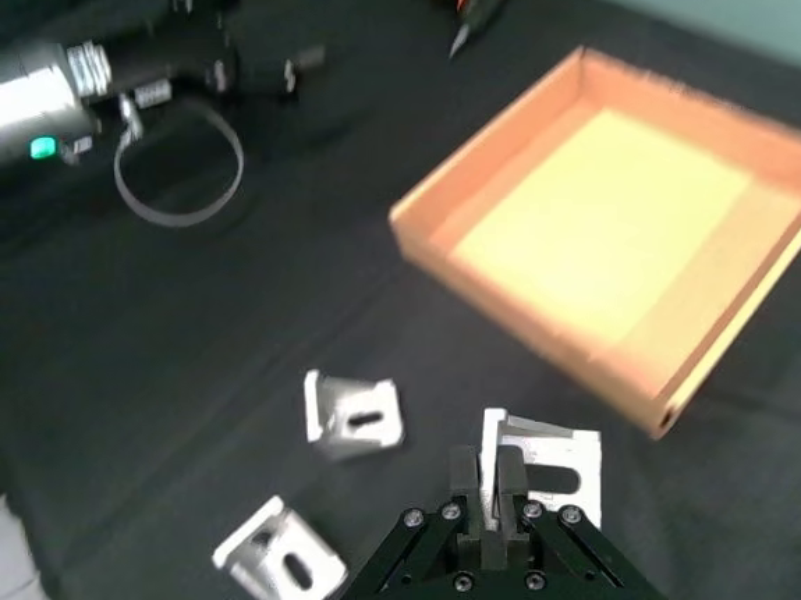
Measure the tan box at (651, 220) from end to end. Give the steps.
Real span ≈ 20.2 cm
Endpoints: (503, 113), (761, 300)
Span in the image = √((761 - 503)² + (300 - 113)²) = 319 px
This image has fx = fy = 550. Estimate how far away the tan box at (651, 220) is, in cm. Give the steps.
Distance = focal length · real span / span in the image = 550 · 20.2 / 319 = 34.8 cm
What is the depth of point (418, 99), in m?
0.468
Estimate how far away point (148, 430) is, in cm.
32.7
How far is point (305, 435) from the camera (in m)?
0.312
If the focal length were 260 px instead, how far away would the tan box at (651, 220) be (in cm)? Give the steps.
Distance = focal length · real span / span in the image = 260 · 20.2 / 319 = 16.5 cm
